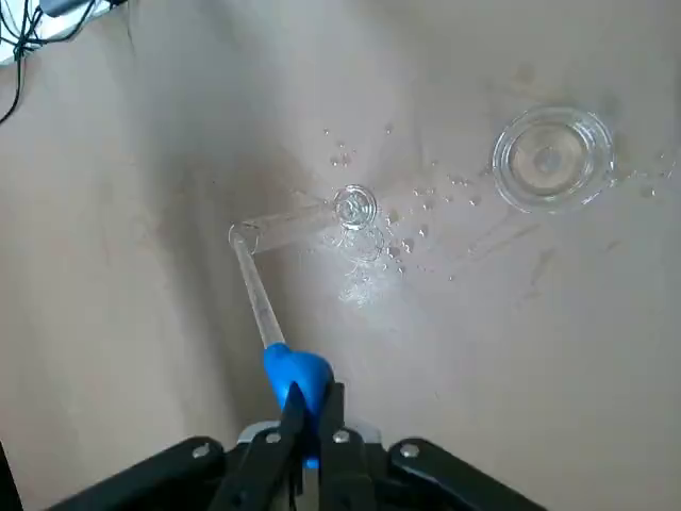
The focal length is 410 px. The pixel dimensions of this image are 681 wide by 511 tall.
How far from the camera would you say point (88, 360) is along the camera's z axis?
0.895 meters

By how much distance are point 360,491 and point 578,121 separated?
1.522 ft

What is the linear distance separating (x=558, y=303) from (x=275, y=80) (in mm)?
461

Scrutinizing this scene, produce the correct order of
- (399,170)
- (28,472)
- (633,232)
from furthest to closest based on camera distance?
(28,472) → (399,170) → (633,232)

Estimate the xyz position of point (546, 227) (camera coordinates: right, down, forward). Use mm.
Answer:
(231, -34, 463)

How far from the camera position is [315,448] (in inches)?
5.08

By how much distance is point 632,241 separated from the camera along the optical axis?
43.2 centimetres

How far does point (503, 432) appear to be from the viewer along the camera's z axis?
539mm

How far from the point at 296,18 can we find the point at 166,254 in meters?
0.439

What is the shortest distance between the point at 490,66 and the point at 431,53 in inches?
2.69

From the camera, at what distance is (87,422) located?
95.4 cm

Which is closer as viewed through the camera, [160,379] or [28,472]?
[160,379]

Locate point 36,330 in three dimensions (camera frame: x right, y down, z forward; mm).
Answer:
(-715, 172, 957)

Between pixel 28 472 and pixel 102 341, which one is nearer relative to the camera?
pixel 102 341

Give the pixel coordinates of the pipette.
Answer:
(256, 282)

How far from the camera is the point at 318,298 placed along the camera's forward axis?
61.1cm

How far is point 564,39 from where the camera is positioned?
0.418 meters

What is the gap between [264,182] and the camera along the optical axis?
1.988ft
